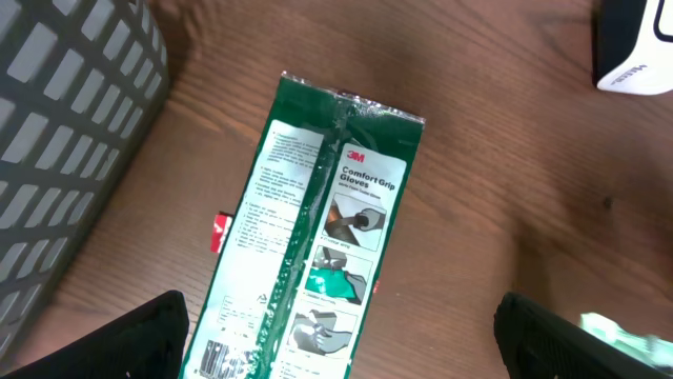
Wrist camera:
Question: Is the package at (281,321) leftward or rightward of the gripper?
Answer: Left

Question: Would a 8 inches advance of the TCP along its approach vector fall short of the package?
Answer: No

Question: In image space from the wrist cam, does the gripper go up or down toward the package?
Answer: Down

